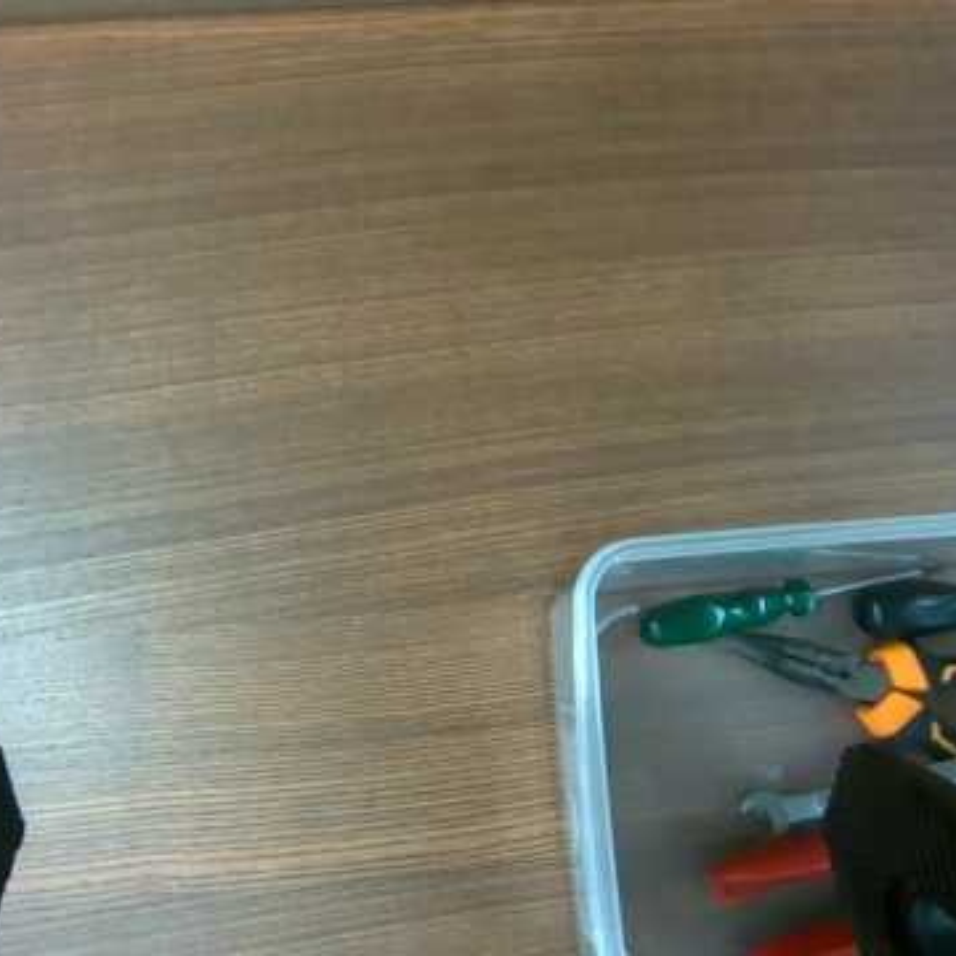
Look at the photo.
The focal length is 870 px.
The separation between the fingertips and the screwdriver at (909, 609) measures 0.315 meters.
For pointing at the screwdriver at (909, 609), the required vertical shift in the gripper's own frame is down.
